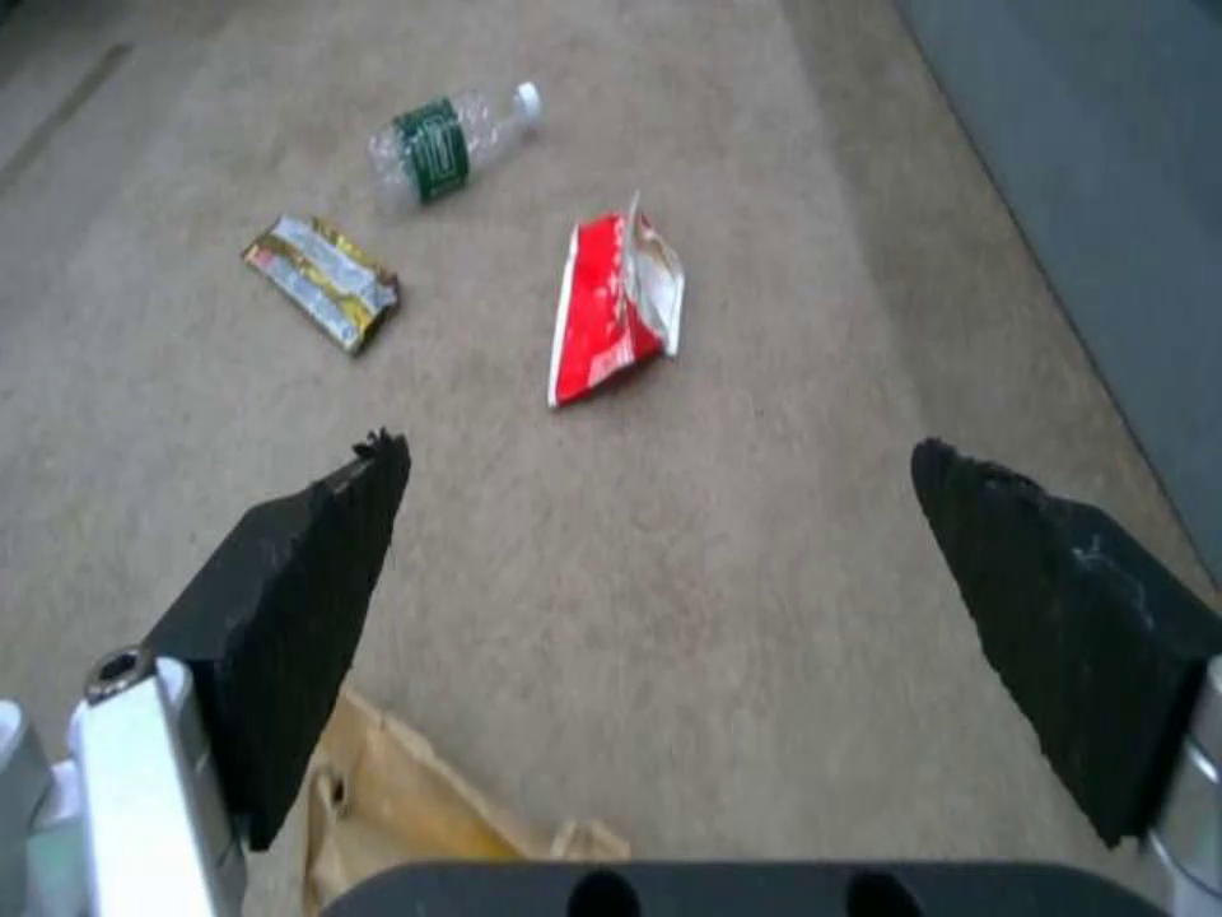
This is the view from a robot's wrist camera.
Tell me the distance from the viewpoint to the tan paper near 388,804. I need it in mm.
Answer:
285 millimeters
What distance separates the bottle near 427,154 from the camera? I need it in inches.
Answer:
23 inches
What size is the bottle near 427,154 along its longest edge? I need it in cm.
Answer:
18 centimeters
